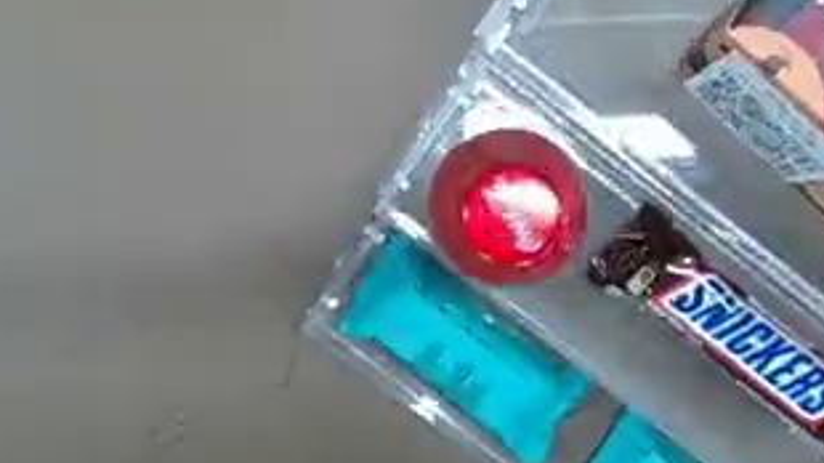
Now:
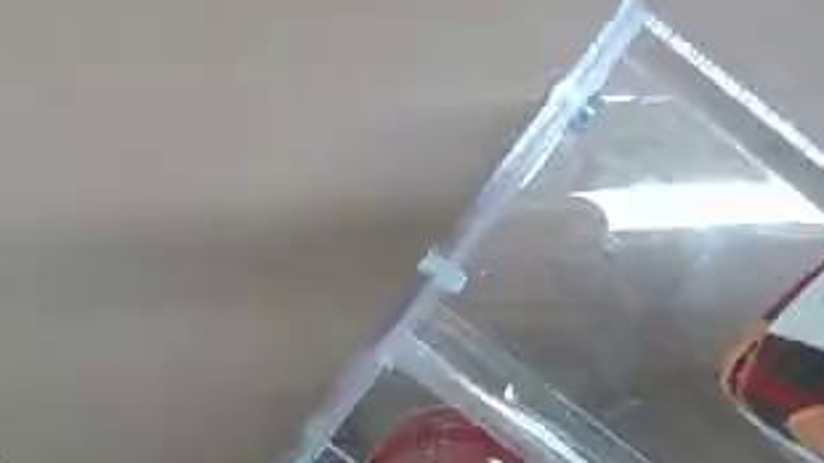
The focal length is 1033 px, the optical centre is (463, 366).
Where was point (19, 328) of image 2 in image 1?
[179, 127]
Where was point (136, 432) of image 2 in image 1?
[263, 204]
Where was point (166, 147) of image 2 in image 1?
out of view
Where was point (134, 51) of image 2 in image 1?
out of view
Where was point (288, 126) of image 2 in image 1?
out of view
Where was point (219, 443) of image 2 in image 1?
[323, 211]
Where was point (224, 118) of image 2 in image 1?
out of view
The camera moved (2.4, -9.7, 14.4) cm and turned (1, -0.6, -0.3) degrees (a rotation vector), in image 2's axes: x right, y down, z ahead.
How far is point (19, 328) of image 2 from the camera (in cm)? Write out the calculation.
Match in image 1: (179, 127)
Lens distortion: small
With the camera's turn undone = (179, 127) rotated by (-1, 0.6, 0.3) degrees = (193, 145)
Disparity in y = 145 - 328 = -183 px
Pixels from centre = 145 - 366 = -221 px
Depth = (focal length * move down - pixels from centre * move ahead) / disparity = (1033 * (-9.7) - (-221) * 14.4) / (-183) = (-10020.1 - (-3182.4)) / (-183) = -6837.7 / (-183) = 37.4 cm
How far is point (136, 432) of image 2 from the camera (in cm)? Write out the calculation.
Match in image 1: (263, 204)
Lens distortion: small
With the camera's turn undone = (263, 204) rotated by (-1, 0.6, 0.3) degrees = (276, 222)
Disparity in y = 222 - 432 = -210 px
Pixels from centre = 222 - 366 = -144 px
Depth = (focal length * move down - pixels from centre * move ahead) / disparity = (1033 * (-9.7) - (-144) * 14.4) / (-210) = (-10020.1 - (-2073.6)) / (-210) = -7946.5 / (-210) = 37.8 cm
